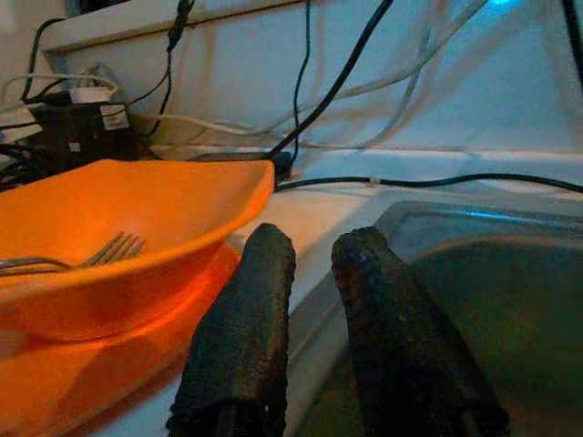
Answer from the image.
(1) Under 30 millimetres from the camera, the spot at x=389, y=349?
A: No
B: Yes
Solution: A
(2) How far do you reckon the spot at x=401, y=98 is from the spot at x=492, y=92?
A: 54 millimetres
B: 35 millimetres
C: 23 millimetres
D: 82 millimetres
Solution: D
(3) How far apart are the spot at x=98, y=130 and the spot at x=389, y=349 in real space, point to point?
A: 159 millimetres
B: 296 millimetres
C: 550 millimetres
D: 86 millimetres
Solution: C
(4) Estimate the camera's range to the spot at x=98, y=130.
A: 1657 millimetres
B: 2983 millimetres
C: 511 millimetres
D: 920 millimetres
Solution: C
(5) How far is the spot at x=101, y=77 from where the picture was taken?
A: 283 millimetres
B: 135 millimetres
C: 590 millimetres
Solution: C
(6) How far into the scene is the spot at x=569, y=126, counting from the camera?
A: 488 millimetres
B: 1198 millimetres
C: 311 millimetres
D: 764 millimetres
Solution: C
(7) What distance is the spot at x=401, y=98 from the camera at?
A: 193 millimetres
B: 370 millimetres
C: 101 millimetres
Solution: B
